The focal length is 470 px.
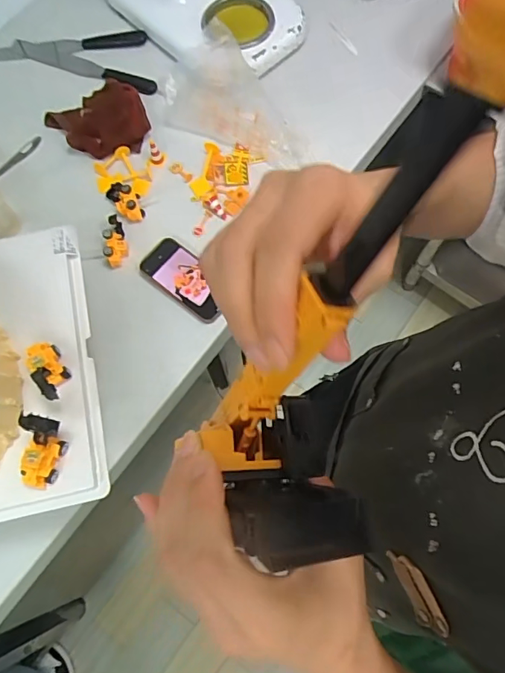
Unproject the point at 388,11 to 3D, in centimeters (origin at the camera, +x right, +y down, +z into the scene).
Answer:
(25.2, -59.9, 89.7)

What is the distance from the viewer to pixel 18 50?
95.1 cm

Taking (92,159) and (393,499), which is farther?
(92,159)

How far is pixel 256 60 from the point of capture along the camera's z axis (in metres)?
0.84

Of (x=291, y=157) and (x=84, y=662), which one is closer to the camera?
(x=291, y=157)

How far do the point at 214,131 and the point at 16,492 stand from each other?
64.2cm

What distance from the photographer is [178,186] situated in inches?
31.45

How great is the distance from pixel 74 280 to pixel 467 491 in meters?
0.51

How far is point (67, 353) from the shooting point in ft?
1.83

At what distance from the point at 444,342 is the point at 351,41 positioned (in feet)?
2.48

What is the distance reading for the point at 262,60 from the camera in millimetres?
841

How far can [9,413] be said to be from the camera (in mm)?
506

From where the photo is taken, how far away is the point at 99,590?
4.252ft

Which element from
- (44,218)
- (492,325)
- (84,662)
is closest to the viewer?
(492,325)

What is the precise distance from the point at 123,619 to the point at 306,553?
4.393 feet

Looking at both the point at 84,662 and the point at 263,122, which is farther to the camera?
the point at 84,662

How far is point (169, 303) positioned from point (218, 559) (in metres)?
0.56

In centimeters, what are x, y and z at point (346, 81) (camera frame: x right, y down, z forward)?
(17.0, -46.2, 87.7)

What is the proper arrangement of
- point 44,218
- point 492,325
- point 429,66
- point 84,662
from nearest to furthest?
point 492,325 < point 44,218 < point 429,66 < point 84,662

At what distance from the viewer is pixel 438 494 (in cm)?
30.6

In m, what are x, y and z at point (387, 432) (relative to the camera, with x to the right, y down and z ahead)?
(0.112, 0.081, 0.388)

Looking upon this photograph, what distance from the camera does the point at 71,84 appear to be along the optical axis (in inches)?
35.83

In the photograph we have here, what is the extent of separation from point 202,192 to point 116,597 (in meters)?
1.14
